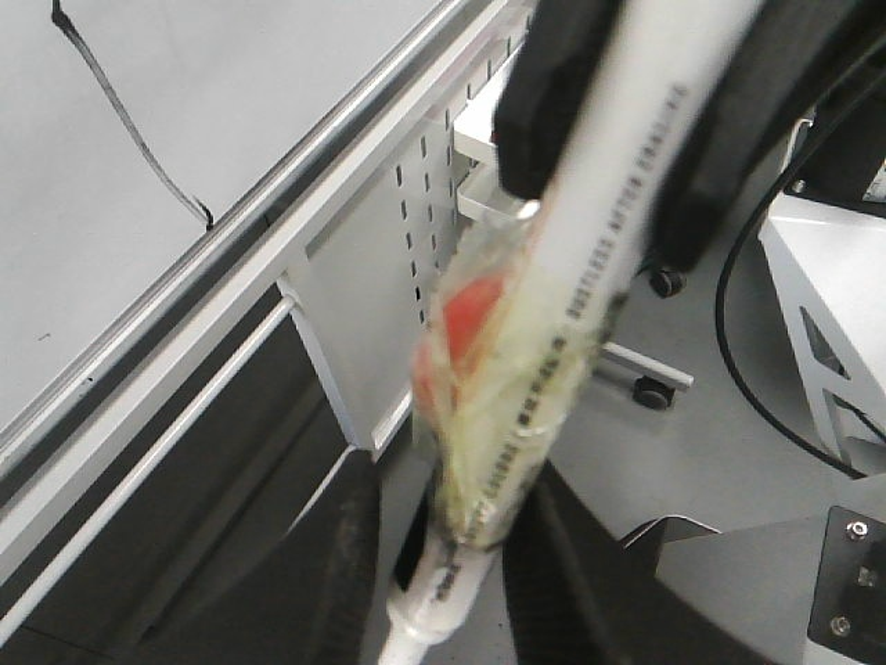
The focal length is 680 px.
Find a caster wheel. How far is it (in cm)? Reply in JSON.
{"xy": [654, 395], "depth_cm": 121.8}
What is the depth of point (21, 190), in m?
0.291
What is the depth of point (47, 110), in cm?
28.8
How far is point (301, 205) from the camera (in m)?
0.470
